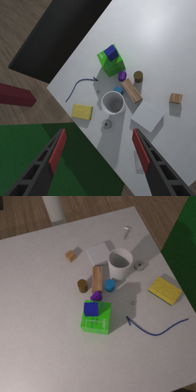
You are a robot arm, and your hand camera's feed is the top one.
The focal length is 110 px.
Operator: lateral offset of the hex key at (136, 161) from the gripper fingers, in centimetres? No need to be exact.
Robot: right 14 centimetres
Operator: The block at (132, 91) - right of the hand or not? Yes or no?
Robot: yes
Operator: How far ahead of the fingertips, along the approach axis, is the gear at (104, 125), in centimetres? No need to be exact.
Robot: 29 centimetres
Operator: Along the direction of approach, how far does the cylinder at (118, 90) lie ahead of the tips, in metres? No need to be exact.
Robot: 0.33 metres
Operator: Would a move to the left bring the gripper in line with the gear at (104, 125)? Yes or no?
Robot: no
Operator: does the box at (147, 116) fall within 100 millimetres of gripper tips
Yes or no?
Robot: no
